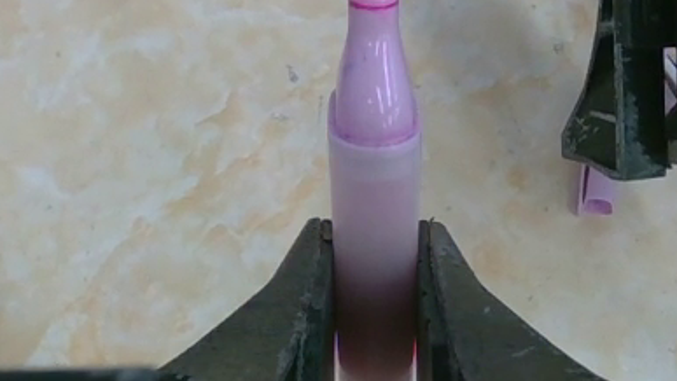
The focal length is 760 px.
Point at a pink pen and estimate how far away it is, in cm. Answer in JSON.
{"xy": [375, 112], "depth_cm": 10.6}
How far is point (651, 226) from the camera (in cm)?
40.7
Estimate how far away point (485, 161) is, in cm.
40.3
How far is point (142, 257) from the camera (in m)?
0.354
